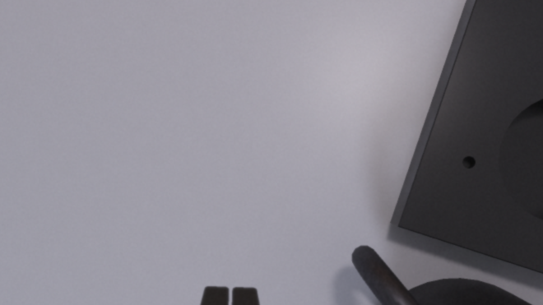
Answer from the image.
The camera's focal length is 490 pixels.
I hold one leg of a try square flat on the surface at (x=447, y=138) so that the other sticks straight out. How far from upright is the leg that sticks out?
0°
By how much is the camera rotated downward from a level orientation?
83°
